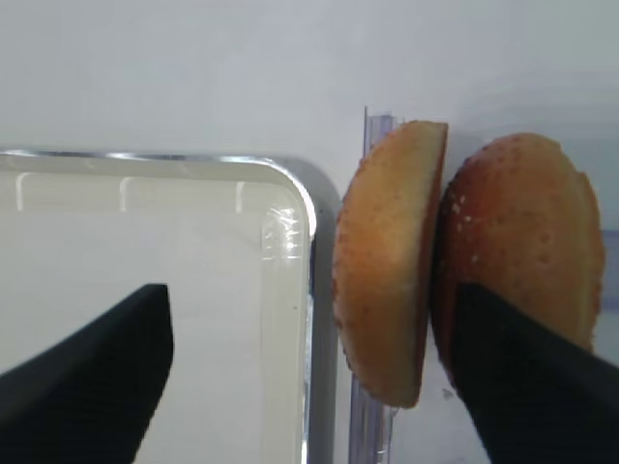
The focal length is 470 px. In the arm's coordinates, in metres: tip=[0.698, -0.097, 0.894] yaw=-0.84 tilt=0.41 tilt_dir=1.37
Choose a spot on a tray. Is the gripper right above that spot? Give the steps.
Tray: pixel (100, 224)
Going straight down, the gripper lands at: (323, 300)
Gap right in the picture: about -0.142 m
Gap up in the picture: about 0.014 m
Picture right, in the arm's axes = (cos(yaw), sin(yaw)) = (cos(-0.84), sin(-0.84)) = (0.667, -0.745)
Picture up, in the arm's axes = (-sin(yaw), cos(yaw)) = (0.745, 0.667)
Move = gap right * picture right + gap up * picture up = -0.142 * (0.667, -0.745) + 0.014 * (0.745, 0.667) = (-0.084, 0.115) m
New position = tip + move = (0.698, -0.097) + (-0.084, 0.115) = (0.614, 0.018) m
Distance to move = sqrt((-0.084)^2 + 0.115^2) = 0.142 m
Lined up (within 0.02 m)? 0.142 >= 0.02, so no
